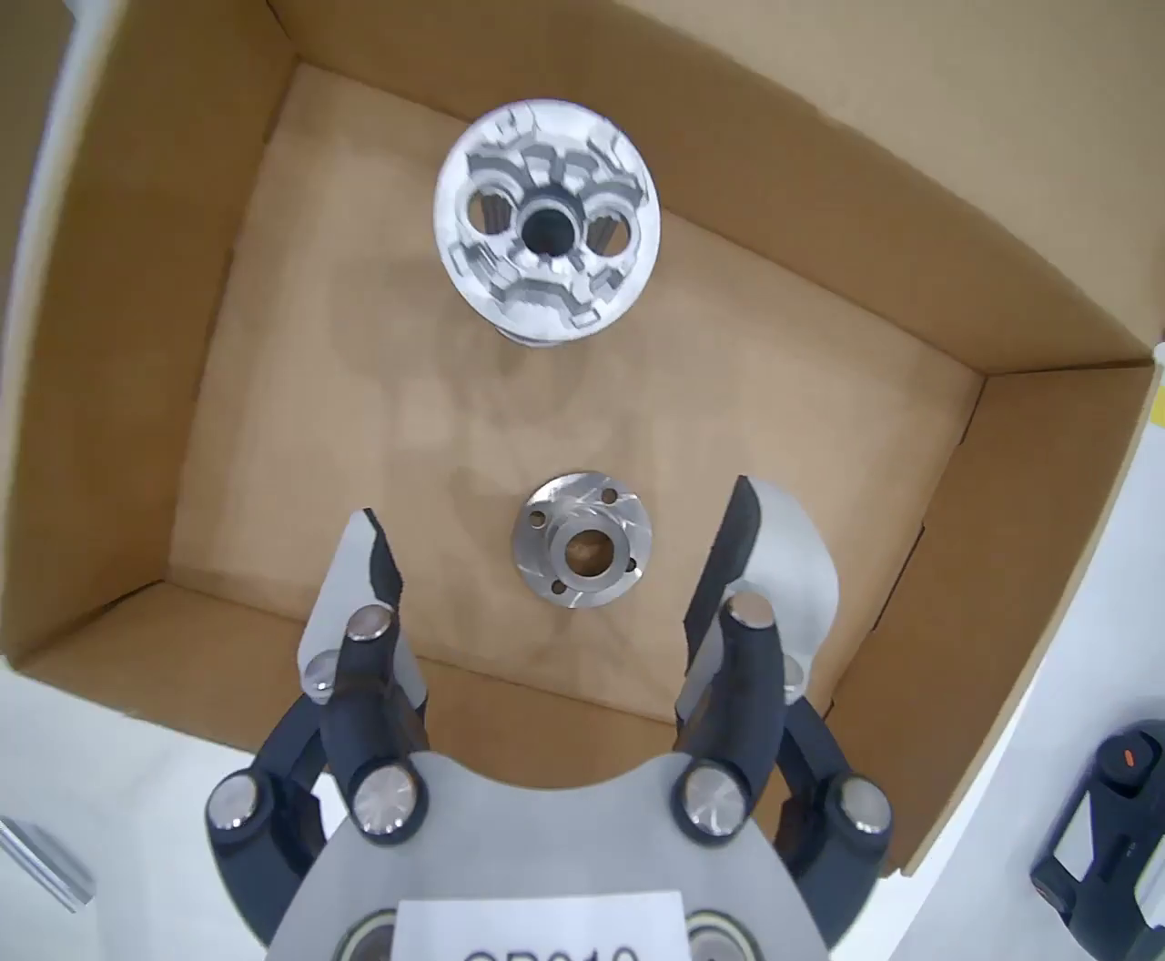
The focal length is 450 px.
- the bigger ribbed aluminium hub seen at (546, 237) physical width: 5.6 cm.
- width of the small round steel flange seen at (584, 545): 5.6 cm.
